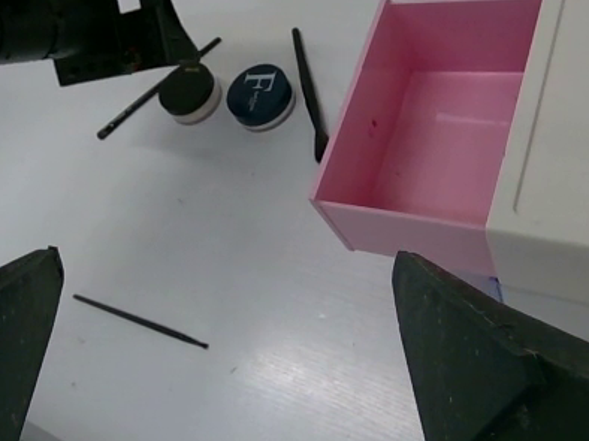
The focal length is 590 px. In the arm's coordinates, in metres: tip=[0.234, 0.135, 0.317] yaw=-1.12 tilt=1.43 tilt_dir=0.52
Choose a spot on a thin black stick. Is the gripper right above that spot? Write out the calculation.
Thin black stick: at (111, 310)
Going straight down, the gripper lands at: (442, 437)
Error right in the picture ≈ -0.279 m
Error up in the picture ≈ 0.127 m
Picture right, in the arm's axes = (cos(yaw), sin(yaw)) = (cos(-1.12), sin(-1.12)) = (0.436, -0.900)
Picture up, in the arm's axes = (-sin(yaw), cos(yaw)) = (0.900, 0.436)
Move = error right × picture right + error up × picture up = -0.279 × (0.436, -0.900) + 0.127 × (0.900, 0.436) = (-0.007, 0.306) m
Target = tip + move = (0.234, 0.135) + (-0.007, 0.306) = (0.227, 0.441) m
Length of the move = √((-0.007)² + 0.306²) = 0.306 m
Lined up (within 0.02 m)? 0.306 ≥ 0.02, so no
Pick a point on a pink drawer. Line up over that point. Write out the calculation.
Pink drawer: at (417, 148)
Going straight down, the gripper lands at: (442, 437)
Error right in the picture ≈ 0.026 m (measured in the arm's xy plane; from this camera angle, the point appears left of the landing spot)
Error up in the picture ≈ 0.167 m
Picture right, in the arm's axes = (cos(yaw), sin(yaw)) = (cos(-1.12), sin(-1.12)) = (0.436, -0.900)
Picture up, in the arm's axes = (-sin(yaw), cos(yaw)) = (0.900, 0.436)
Move = error right × picture right + error up × picture up = 0.026 × (0.436, -0.900) + 0.167 × (0.900, 0.436) = (0.162, 0.049) m
Target = tip + move = (0.234, 0.135) + (0.162, 0.049) = (0.396, 0.184) m
Length of the move = √(0.162² + 0.049²) = 0.169 m
Lined up to begin with (within 0.02 m)? 0.169 ≥ 0.02, so no
